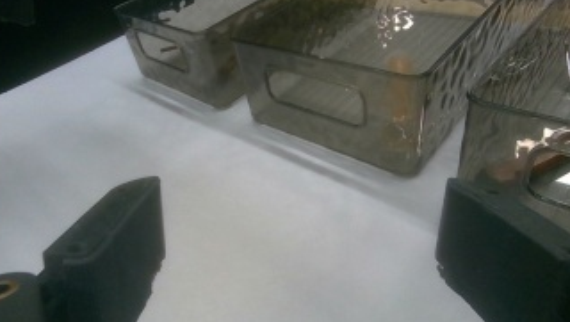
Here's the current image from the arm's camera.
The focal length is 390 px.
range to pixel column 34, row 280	6.0 centimeters.
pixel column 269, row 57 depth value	27.2 centimeters.
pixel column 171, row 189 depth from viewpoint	28.7 centimeters.
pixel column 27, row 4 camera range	25.2 centimeters.
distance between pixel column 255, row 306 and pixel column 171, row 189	12.2 centimeters.
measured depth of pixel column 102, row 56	50.7 centimeters.
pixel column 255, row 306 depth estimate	20.5 centimeters.
